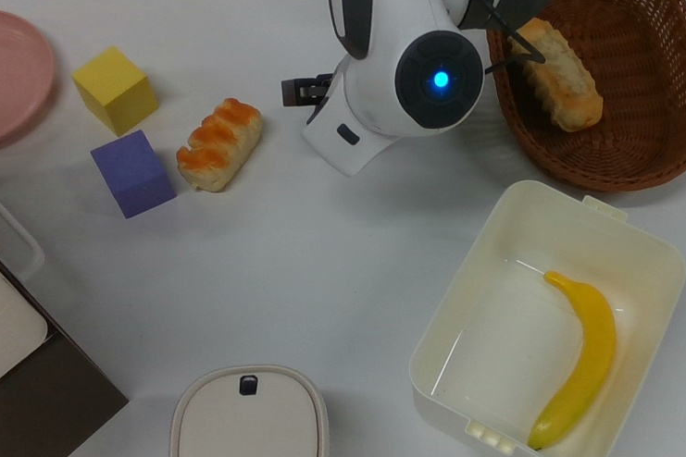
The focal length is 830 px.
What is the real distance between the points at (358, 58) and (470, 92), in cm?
10.4
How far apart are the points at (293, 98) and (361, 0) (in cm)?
23.3
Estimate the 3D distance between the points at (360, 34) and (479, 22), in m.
0.102
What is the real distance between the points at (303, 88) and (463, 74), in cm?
25.8
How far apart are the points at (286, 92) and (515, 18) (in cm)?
29.1
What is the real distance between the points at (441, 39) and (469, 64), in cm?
2.9
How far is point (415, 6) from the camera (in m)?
0.601
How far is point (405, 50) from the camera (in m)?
0.592
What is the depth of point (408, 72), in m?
0.595
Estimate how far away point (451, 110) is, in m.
0.614
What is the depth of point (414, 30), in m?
0.593
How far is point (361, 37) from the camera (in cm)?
63.3
